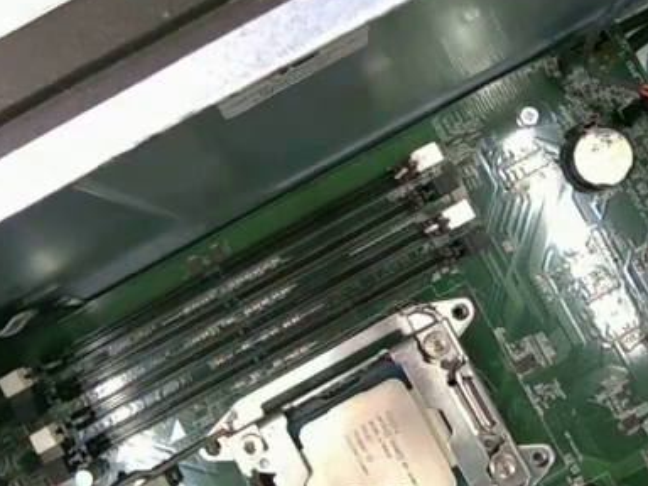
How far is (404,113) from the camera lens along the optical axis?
0.689 feet

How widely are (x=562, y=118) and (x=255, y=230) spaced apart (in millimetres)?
111

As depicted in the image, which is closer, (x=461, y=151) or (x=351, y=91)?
(x=351, y=91)

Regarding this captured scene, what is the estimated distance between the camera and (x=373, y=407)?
0.214m

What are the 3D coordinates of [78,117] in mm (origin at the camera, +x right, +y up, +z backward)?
(-28, 15, -78)

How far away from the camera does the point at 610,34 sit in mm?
222

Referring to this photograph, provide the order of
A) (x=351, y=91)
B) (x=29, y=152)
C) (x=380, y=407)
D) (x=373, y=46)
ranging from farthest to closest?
(x=380, y=407)
(x=351, y=91)
(x=373, y=46)
(x=29, y=152)

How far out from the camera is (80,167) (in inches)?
3.09

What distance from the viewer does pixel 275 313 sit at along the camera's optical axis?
0.223m

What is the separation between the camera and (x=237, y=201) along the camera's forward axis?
0.204 m

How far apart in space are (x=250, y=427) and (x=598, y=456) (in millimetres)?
117

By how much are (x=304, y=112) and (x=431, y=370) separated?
10.3 centimetres

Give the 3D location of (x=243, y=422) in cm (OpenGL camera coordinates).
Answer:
(-2.7, -6.0, -22.2)

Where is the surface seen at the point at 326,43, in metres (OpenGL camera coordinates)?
(0.000, 0.023, -0.078)

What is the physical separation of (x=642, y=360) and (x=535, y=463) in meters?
0.050

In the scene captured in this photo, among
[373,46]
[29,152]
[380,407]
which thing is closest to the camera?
[29,152]

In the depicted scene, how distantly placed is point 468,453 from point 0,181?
0.176 m

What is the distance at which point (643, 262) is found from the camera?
0.223 metres

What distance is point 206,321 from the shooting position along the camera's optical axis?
22.4 centimetres

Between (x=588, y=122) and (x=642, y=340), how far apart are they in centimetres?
7.6

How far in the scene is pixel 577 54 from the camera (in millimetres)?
226

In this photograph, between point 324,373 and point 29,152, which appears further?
point 324,373

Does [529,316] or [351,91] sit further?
[529,316]
